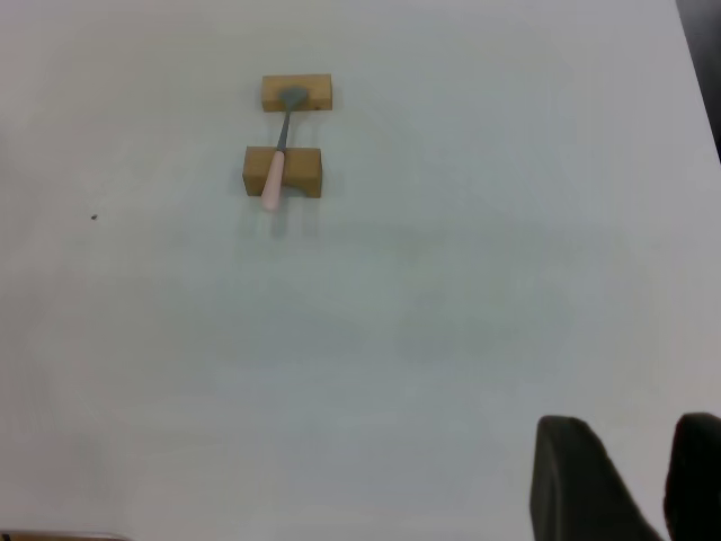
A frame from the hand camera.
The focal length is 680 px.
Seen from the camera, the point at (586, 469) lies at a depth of 102 mm.
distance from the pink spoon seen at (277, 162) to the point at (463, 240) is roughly 160 mm
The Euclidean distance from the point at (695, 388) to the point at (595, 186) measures 180 mm.
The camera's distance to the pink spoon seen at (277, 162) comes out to 541 mm.
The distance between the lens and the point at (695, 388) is 490 mm.
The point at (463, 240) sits 546 mm from the camera.
